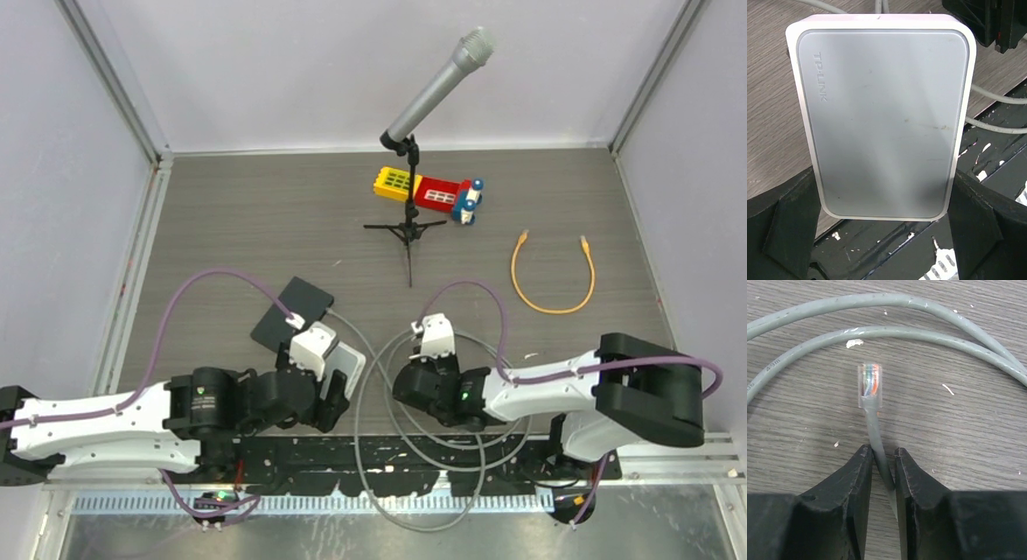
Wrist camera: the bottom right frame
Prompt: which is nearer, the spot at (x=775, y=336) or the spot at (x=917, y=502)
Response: The spot at (x=917, y=502).

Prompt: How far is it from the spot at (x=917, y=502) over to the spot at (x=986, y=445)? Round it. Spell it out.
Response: Eleven centimetres.

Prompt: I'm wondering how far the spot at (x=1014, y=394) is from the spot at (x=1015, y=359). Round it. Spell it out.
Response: Two centimetres.

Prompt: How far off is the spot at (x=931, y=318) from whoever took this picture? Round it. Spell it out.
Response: Sixteen centimetres.

